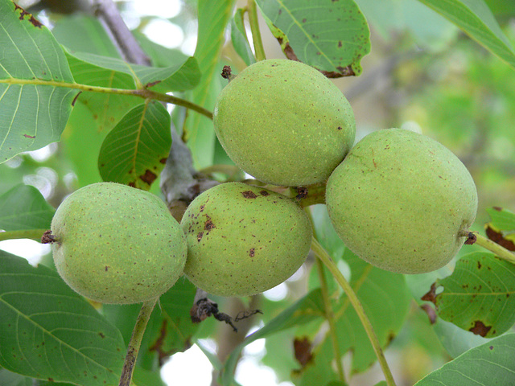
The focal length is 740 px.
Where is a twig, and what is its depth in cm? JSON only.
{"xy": [331, 320], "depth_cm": 30.9}
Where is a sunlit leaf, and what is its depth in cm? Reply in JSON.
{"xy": [137, 146], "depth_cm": 28.4}
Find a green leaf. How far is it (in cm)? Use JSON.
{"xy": [133, 72], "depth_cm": 26.4}
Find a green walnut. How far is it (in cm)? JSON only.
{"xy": [401, 201], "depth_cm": 21.4}
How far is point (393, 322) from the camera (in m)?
0.34
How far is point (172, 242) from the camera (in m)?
0.22
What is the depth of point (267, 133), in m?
0.22
